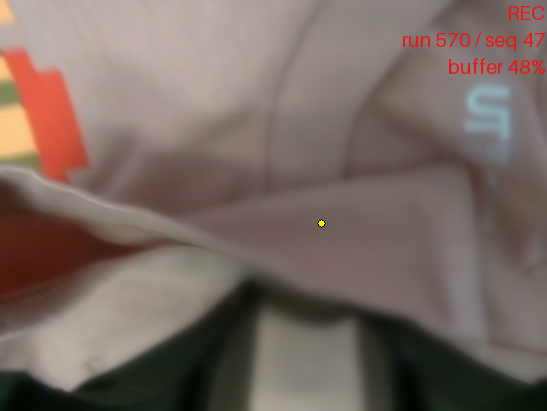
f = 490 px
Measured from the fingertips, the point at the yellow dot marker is 0.026 meters away.
